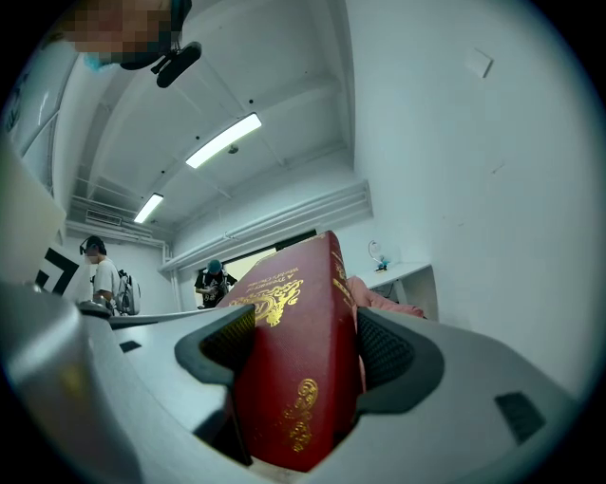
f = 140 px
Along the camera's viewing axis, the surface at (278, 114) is 1.7m out.
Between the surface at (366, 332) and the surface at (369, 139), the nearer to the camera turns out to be the surface at (366, 332).
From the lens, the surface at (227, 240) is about 2.7m away.
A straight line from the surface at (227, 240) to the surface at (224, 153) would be 1.6m long.
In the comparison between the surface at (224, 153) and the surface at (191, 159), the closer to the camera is the surface at (191, 159).
